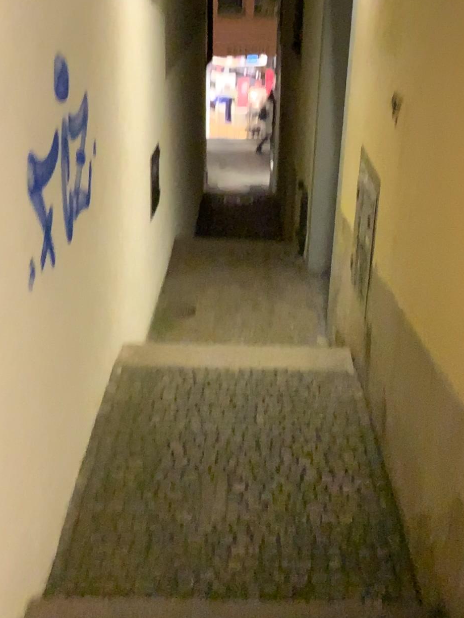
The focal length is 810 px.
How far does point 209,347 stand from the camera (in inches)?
188

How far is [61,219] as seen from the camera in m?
2.91

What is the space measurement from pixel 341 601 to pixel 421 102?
1892 mm

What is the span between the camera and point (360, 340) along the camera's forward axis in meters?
4.57

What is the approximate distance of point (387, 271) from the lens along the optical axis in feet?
12.4

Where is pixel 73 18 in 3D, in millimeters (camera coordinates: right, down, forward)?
(-583, -1069, 3016)

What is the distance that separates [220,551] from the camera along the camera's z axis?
2.96m

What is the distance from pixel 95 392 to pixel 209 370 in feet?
2.35

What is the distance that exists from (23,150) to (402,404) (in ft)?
5.96

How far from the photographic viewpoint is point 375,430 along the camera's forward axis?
3.84m

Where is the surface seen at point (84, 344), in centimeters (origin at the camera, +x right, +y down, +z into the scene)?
(-63, 15, 350)

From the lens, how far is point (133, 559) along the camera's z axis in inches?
113

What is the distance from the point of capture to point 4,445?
2162mm

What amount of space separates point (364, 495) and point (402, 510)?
198 mm

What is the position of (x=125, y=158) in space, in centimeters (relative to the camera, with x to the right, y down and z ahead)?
(-58, -83, 451)

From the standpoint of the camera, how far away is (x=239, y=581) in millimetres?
2761
